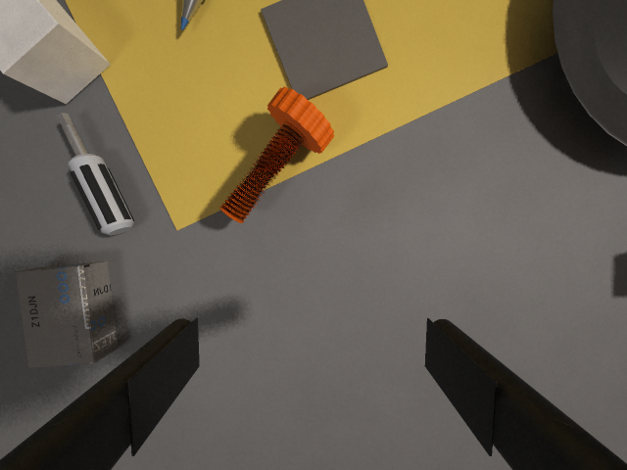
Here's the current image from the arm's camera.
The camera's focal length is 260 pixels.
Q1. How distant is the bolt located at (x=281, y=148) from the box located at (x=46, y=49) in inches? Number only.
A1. 6.4

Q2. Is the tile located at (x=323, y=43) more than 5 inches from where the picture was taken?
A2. Yes

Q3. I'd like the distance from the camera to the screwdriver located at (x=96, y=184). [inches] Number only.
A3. 7.4

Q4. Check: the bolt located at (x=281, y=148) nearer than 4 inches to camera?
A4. No

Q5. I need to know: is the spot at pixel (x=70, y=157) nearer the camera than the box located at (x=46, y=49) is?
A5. No

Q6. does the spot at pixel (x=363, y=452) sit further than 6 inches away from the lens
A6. Yes

